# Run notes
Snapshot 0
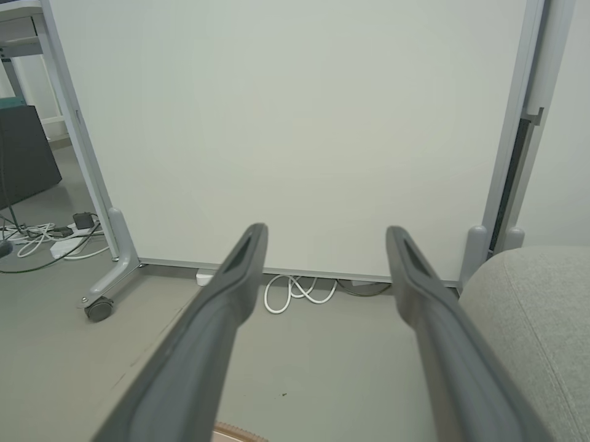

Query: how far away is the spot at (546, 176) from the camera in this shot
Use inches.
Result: 22.0 inches
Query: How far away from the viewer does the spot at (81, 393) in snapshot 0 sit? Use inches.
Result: 25.6 inches
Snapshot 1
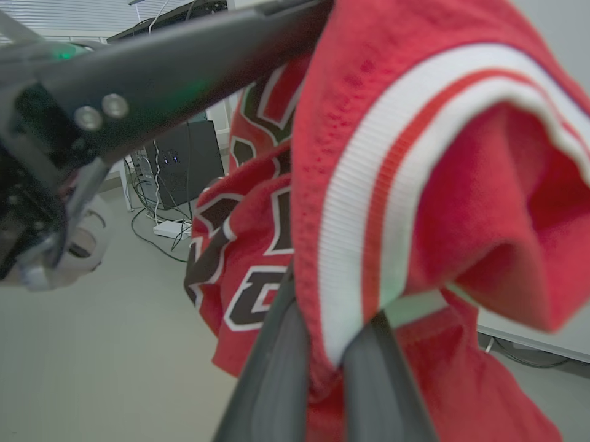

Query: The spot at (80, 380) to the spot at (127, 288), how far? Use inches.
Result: 15.4 inches
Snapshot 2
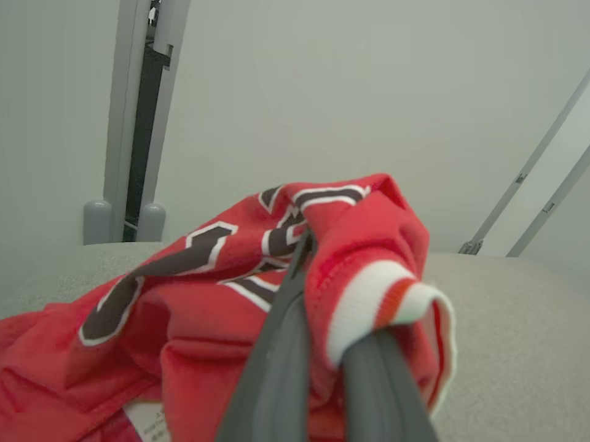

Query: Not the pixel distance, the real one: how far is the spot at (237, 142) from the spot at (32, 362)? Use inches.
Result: 17.4 inches
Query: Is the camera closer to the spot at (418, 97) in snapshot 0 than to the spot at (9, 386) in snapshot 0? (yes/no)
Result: yes
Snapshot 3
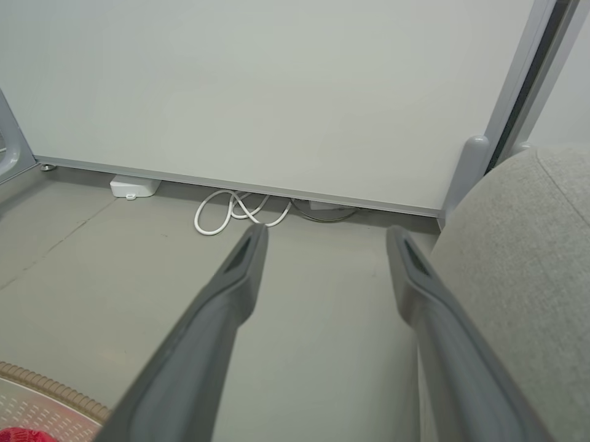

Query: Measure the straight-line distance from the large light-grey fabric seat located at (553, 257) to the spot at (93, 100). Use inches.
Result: 29.4 inches
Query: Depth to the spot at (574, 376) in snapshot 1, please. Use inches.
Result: 21.9 inches
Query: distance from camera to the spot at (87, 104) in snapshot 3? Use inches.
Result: 24.4 inches
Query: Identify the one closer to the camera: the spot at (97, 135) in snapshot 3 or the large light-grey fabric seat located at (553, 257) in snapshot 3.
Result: the large light-grey fabric seat located at (553, 257) in snapshot 3
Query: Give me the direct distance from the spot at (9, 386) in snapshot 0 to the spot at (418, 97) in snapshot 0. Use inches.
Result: 41.4 inches
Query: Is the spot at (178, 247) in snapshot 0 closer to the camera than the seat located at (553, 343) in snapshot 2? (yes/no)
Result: no
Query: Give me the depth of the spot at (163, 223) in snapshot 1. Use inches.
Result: 63.6 inches
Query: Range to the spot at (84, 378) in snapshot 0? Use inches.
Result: 26.9 inches
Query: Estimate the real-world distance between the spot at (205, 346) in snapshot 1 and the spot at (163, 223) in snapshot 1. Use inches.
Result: 37.6 inches
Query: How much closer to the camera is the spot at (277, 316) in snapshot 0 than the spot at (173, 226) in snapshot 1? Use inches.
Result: 30.5 inches
